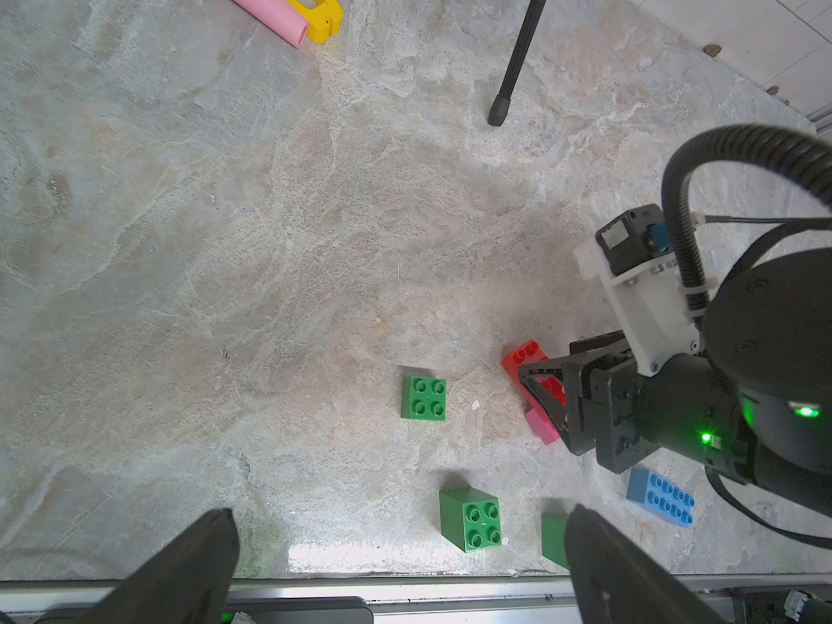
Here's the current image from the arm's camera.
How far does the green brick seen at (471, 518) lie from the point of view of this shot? 26.6 cm.
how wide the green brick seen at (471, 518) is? 4.5 cm.
